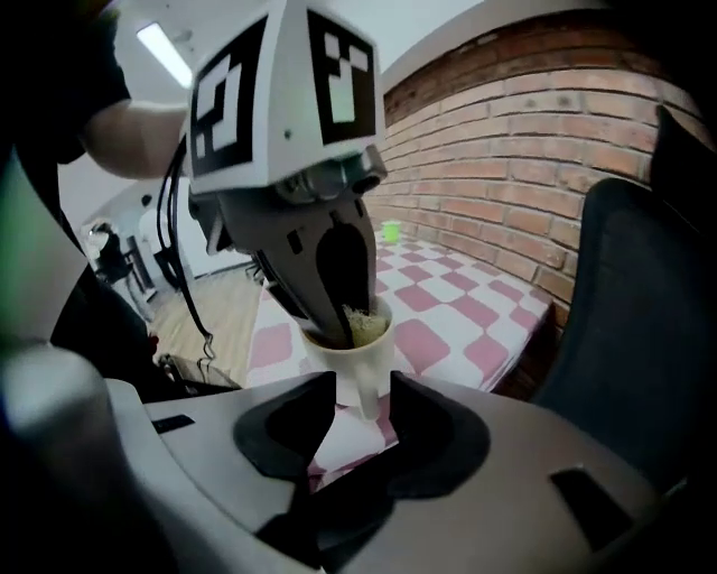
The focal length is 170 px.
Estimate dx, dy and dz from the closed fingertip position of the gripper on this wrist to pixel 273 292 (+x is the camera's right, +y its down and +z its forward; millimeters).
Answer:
(-55, -50, 6)

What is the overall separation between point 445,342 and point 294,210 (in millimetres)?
247

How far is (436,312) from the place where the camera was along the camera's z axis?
29.1 centimetres

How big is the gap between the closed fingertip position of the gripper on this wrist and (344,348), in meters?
0.034

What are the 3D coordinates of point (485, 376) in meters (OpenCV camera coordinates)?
(0.163, 0.114, 0.176)

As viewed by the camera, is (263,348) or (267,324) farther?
(267,324)

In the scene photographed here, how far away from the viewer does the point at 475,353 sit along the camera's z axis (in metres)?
0.203

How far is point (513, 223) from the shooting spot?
0.346 metres

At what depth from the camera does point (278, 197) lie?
82 millimetres

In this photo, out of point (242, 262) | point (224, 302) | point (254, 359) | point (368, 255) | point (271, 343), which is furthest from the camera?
point (242, 262)

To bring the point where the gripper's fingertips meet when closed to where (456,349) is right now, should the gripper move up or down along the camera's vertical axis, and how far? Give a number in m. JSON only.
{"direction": "down", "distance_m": 0.033}

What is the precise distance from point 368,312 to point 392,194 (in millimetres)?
889

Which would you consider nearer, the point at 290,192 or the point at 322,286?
the point at 290,192

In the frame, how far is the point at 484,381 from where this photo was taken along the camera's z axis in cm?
18.0

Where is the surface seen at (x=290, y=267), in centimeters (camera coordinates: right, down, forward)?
(-4.4, -1.3, 10.1)

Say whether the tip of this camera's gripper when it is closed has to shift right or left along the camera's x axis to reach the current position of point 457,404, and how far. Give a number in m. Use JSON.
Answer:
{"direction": "right", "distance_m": 0.040}

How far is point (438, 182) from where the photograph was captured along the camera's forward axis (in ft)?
1.790

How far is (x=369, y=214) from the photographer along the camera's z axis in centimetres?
117.5

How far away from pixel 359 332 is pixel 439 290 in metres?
0.279

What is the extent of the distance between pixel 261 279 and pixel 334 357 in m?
2.785

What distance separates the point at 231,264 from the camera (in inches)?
114.48

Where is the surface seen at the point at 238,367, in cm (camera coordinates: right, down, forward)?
(-100.2, 64.3, 113.2)

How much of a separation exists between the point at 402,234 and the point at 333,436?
848mm

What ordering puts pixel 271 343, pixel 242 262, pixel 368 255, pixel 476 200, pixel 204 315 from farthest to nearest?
1. pixel 242 262
2. pixel 204 315
3. pixel 476 200
4. pixel 271 343
5. pixel 368 255

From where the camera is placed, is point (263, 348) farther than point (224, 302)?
No

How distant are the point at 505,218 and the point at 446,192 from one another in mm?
244

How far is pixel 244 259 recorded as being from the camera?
2958 millimetres
